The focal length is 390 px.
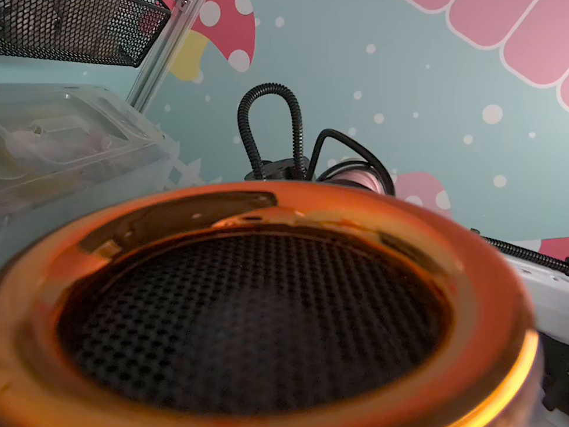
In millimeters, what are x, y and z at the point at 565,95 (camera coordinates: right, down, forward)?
(450, -183, 650)

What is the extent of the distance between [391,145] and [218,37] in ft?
1.309

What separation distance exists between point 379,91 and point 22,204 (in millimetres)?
589

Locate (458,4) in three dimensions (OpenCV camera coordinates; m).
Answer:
(0.294, -0.334, 0.650)

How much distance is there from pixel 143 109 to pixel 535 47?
0.748 meters

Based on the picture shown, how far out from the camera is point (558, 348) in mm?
439

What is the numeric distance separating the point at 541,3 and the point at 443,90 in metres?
0.187

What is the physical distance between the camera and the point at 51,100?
0.513 meters

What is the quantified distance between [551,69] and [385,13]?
276 mm

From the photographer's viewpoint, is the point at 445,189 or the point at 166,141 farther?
the point at 445,189

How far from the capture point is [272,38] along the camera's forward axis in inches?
29.04

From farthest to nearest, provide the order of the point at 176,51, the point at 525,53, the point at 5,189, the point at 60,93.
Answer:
the point at 176,51 > the point at 525,53 > the point at 60,93 > the point at 5,189

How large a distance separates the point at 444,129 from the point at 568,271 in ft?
1.120

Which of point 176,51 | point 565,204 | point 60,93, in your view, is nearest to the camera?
point 60,93

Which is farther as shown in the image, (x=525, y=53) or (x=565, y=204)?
(x=565, y=204)

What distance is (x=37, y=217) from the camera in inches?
15.39

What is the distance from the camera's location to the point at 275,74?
753 mm

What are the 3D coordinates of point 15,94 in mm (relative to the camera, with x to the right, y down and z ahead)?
(-349, -144, 468)

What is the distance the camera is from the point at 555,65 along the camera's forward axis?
2.106 ft

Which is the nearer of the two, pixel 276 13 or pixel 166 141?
pixel 166 141

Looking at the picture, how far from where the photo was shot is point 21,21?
0.292m

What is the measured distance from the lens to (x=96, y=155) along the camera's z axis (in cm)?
49.4

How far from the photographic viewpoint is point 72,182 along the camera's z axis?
43.9 cm
